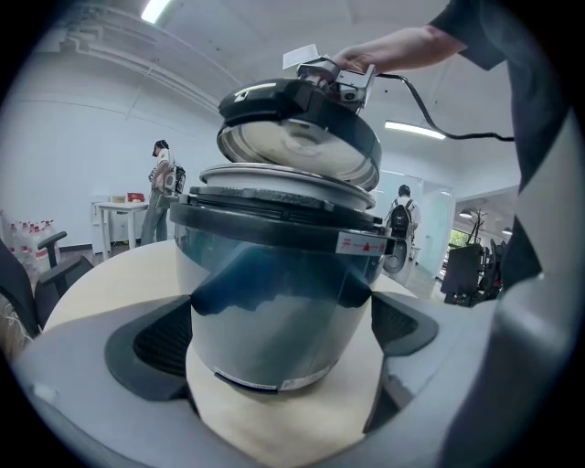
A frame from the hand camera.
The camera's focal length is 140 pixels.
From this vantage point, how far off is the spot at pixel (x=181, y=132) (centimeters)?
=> 193.0cm
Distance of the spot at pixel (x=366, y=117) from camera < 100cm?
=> no
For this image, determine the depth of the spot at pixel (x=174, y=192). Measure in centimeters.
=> 139.8cm
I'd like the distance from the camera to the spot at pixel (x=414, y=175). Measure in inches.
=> 110.1in
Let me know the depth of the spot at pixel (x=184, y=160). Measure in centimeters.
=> 219.8cm
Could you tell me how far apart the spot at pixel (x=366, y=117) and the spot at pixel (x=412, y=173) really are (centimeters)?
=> 191.1cm
